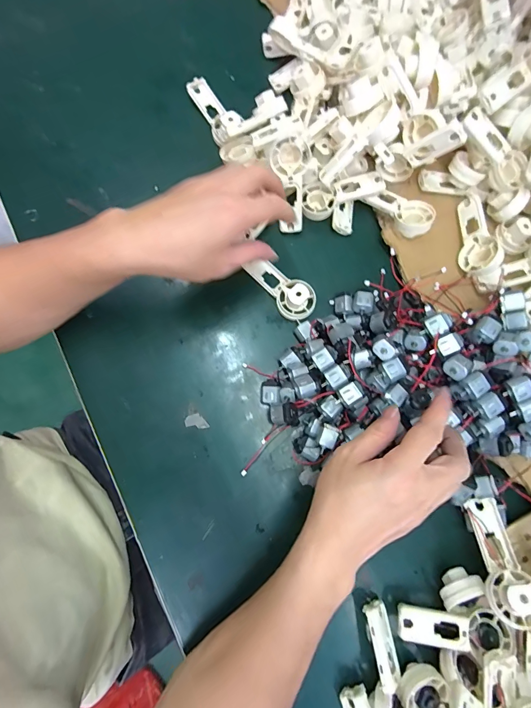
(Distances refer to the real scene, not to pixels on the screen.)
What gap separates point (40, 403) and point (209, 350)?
928mm

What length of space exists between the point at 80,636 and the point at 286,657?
202 millimetres

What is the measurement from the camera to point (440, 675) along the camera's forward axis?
0.301 metres

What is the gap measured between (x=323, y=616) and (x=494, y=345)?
0.265 m

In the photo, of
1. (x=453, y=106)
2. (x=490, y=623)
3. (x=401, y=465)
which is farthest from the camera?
(x=453, y=106)

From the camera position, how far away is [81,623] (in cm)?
33.3

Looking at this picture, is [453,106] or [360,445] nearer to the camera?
[360,445]

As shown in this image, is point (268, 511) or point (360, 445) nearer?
point (360, 445)

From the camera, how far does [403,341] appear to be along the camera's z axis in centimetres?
34.4

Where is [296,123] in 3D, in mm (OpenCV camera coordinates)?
(32, -248, 381)

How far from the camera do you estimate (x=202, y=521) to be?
0.334m

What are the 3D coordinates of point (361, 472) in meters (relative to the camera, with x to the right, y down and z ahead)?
(0.071, 0.088, 0.271)

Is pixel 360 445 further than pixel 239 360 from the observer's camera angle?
No

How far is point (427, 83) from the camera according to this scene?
0.344m

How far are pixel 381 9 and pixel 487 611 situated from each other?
63.2cm

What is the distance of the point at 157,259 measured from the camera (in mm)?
261

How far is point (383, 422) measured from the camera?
303 mm

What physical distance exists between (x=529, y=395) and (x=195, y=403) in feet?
0.972

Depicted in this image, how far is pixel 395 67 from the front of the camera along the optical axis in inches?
13.55

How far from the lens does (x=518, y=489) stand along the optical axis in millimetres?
345

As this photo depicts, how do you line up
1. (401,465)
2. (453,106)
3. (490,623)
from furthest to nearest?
(453,106)
(490,623)
(401,465)

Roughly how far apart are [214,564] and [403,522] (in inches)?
6.84

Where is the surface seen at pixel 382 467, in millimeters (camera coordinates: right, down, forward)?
(86, 84, 269)
